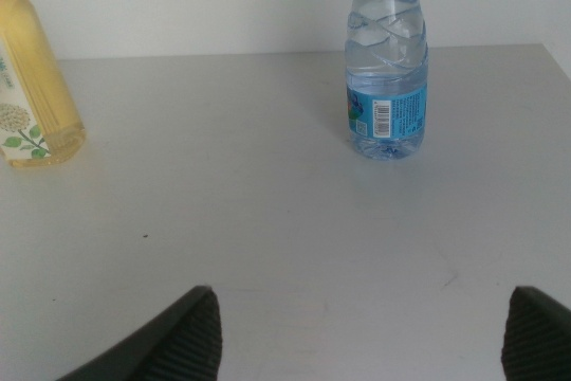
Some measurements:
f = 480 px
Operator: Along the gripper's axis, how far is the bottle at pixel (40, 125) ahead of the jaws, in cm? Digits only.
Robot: 30
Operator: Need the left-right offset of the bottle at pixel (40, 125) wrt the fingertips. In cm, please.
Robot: 26 left
